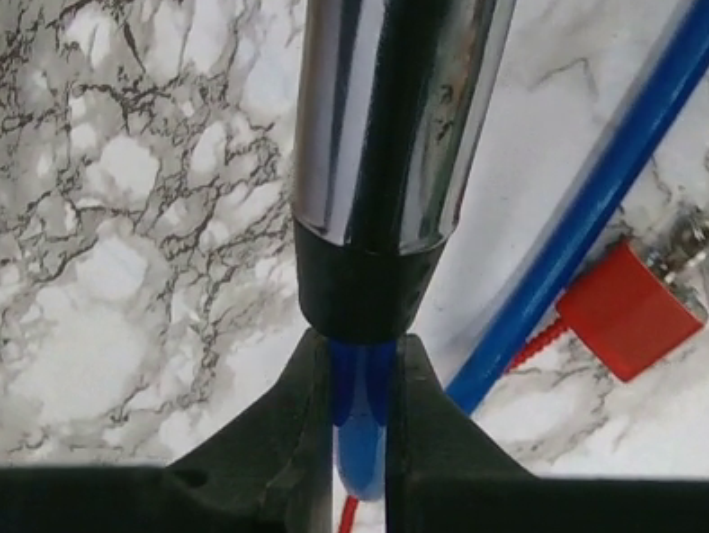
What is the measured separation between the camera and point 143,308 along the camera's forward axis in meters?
0.278

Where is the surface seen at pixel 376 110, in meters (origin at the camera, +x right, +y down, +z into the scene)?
(0.003, -0.019, 0.087)

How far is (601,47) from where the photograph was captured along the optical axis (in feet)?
0.624

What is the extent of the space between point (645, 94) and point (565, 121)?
0.023 m

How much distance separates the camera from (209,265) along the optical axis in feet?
0.854

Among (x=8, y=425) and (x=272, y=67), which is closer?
(x=272, y=67)

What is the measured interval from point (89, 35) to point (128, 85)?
1.9 cm

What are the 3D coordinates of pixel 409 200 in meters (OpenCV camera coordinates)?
(0.007, -0.009, 0.095)

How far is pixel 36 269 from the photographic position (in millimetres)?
282

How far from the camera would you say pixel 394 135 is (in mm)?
90

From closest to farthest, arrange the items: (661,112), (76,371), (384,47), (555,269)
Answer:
(384,47)
(661,112)
(555,269)
(76,371)

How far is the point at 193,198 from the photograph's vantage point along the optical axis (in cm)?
24.9

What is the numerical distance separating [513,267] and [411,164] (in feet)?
0.475

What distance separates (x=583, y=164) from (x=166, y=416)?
7.87 inches

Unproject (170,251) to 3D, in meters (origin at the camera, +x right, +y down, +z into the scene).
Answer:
(-0.067, -0.006, 0.262)

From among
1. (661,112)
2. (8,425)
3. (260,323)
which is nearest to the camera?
(661,112)

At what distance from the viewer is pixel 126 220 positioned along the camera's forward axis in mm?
260

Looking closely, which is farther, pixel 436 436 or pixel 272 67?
pixel 272 67

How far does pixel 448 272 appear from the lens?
236 millimetres

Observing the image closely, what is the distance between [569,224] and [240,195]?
110 millimetres

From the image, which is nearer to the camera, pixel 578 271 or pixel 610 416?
pixel 578 271

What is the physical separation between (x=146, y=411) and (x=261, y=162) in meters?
0.131

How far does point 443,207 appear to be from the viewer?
0.098 m
